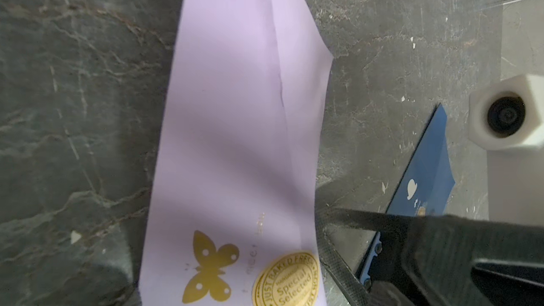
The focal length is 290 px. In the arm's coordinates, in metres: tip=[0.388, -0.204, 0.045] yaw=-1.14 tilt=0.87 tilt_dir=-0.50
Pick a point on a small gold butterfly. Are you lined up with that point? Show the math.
Small gold butterfly: pixel (213, 259)
Going straight down, the gripper lands at: (210, 277)
Offset right in the image: about 0.001 m
Offset up in the image: about 0.007 m
Image right, in the arm's axes = (cos(yaw), sin(yaw)) = (cos(-1.14), sin(-1.14)) = (0.418, -0.909)
Image up, in the arm's axes = (-sin(yaw), cos(yaw)) = (0.909, 0.418)
Move = offset right * image right + offset up * image up = 0.001 * (0.418, -0.909) + 0.007 * (0.909, 0.418) = (0.007, 0.002) m
New position = tip + move = (0.388, -0.204) + (0.007, 0.002) = (0.395, -0.202) m
Distance to move = sqrt(0.007^2 + 0.002^2) = 0.007 m
Lined up (within 0.02 m)? 0.007 < 0.02, so yes
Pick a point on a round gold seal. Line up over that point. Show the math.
Round gold seal: pixel (284, 291)
Going straight down, the gripper lands at: (210, 277)
Offset right in the image: about 0.038 m
Offset up in the image: about -0.015 m
Image right, in the arm's axes = (cos(yaw), sin(yaw)) = (cos(-1.14), sin(-1.14)) = (0.418, -0.909)
Image up, in the arm's axes = (-sin(yaw), cos(yaw)) = (0.909, 0.418)
Move = offset right * image right + offset up * image up = 0.038 * (0.418, -0.909) + (-0.015) * (0.909, 0.418) = (0.002, -0.041) m
New position = tip + move = (0.388, -0.204) + (0.002, -0.041) = (0.390, -0.245) m
Distance to move = sqrt(0.002^2 + (-0.041)^2) = 0.041 m
Lined up to begin with (within 0.02 m)? 0.041 >= 0.02, so no
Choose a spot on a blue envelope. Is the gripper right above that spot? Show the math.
Blue envelope: pixel (426, 185)
Going straight down, the gripper lands at: (210, 277)
Offset right in the image: about 0.255 m
Offset up in the image: about 0.012 m
Image right, in the arm's axes = (cos(yaw), sin(yaw)) = (cos(-1.14), sin(-1.14)) = (0.418, -0.909)
Image up, in the arm's axes = (-sin(yaw), cos(yaw)) = (0.909, 0.418)
Move = offset right * image right + offset up * image up = 0.255 * (0.418, -0.909) + 0.012 * (0.909, 0.418) = (0.117, -0.227) m
New position = tip + move = (0.388, -0.204) + (0.117, -0.227) = (0.505, -0.431) m
Distance to move = sqrt(0.117^2 + (-0.227)^2) = 0.255 m
Lined up (within 0.02 m)? 0.255 >= 0.02, so no
